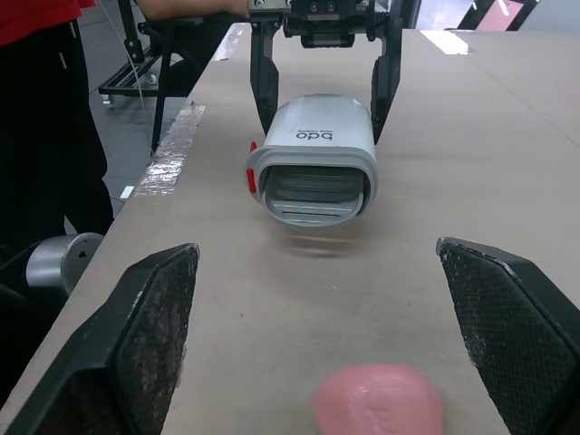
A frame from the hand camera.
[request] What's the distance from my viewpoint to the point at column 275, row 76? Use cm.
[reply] 25.6
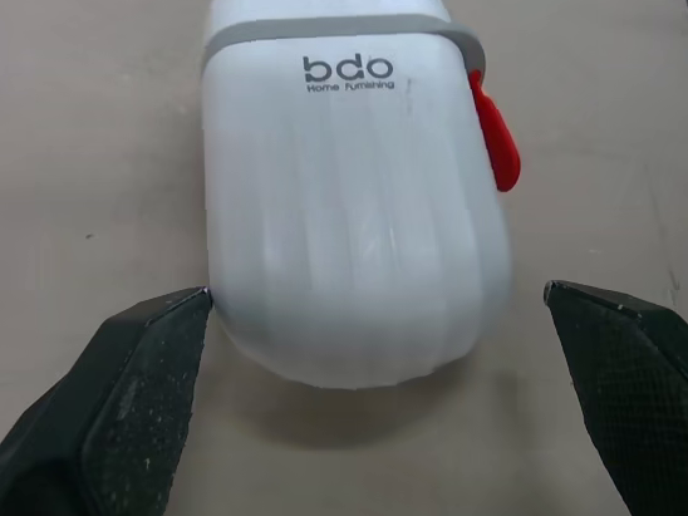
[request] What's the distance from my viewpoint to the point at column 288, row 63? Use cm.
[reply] 10.8
